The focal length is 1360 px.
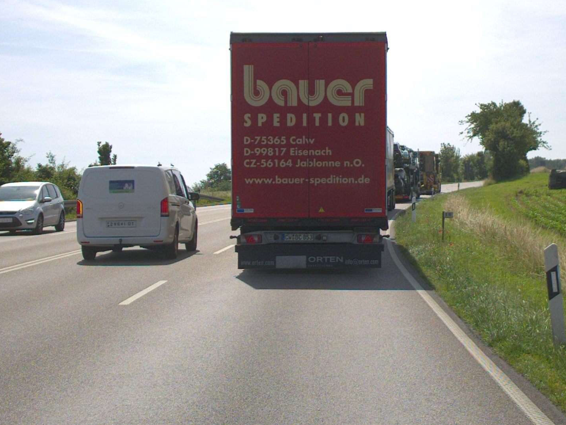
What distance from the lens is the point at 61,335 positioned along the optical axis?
44.4 feet

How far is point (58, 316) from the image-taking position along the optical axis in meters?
15.5

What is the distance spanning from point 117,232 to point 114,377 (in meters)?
14.2

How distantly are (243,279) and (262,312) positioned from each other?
5.36m

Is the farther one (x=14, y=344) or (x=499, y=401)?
(x=14, y=344)

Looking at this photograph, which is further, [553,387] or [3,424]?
[553,387]

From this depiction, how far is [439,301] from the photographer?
57.0 feet

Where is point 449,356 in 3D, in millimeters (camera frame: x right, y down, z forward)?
(1465, 1257, 11897)

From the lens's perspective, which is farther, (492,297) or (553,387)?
(492,297)

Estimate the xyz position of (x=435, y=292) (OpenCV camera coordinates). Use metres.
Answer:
(2.09, 1.09, 18.63)

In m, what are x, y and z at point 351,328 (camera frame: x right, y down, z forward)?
(0.72, 1.20, 14.14)

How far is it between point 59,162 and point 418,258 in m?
43.6

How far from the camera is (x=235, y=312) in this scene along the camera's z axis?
1593 centimetres

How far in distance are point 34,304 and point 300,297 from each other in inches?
137

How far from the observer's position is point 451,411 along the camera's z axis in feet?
29.9

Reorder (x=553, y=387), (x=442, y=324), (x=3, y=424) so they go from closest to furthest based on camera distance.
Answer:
(x=3, y=424)
(x=553, y=387)
(x=442, y=324)

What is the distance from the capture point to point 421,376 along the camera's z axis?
1076 cm

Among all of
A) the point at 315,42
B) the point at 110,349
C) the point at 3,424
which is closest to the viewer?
the point at 3,424

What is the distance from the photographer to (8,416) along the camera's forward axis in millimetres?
8946

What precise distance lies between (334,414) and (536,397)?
165cm

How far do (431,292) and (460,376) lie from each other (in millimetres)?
8130

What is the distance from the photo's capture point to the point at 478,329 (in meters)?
14.2

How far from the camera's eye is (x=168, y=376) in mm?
10760
